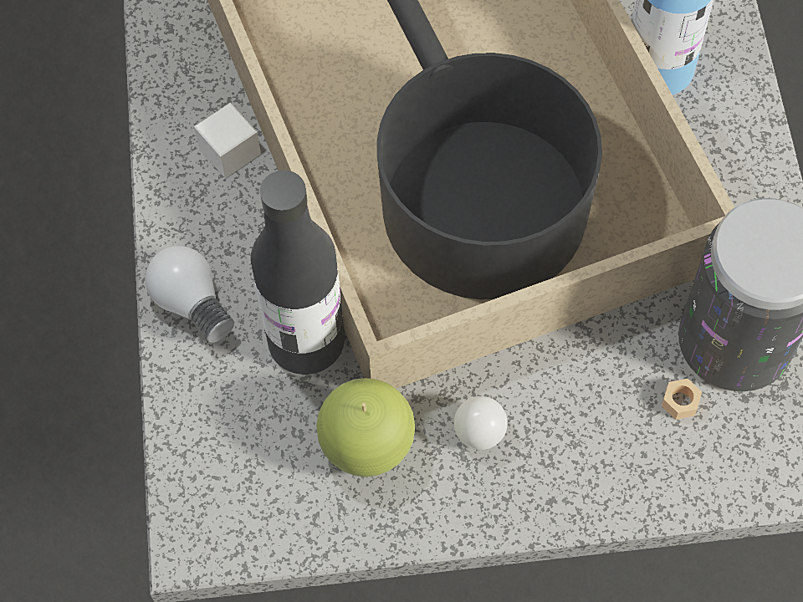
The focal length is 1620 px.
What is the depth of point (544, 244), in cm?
120.5
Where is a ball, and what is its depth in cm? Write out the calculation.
Position in the image: (480, 422)
Opposite edges: (461, 404), (499, 441)
Apparent size = √((499 - 461)² + (441 - 404)²) = 53 px
True size ≈ 3.9 cm
Distance = focal length × true size / apparent size = 1620 × 3.9 / 53 = 119.2 cm
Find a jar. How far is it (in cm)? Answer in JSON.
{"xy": [747, 298], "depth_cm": 110.6}
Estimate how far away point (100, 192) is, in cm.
208.0
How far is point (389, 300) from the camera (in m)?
1.271
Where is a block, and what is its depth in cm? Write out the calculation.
Position in the image: (227, 140)
Opposite edges: (211, 115), (244, 165)
Apparent size = √((244 - 211)² + (165 - 115)²) = 60 px
True size ≈ 4.8 cm
Distance = focal length × true size / apparent size = 1620 × 4.8 / 60 = 129.6 cm
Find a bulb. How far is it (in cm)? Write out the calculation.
Position in the image: (187, 290)
Opposite edges: (151, 259), (229, 315)
Apparent size = √((229 - 151)² + (315 - 259)²) = 96 px
True size ≈ 7.4 cm
Distance = focal length × true size / apparent size = 1620 × 7.4 / 96 = 124.9 cm
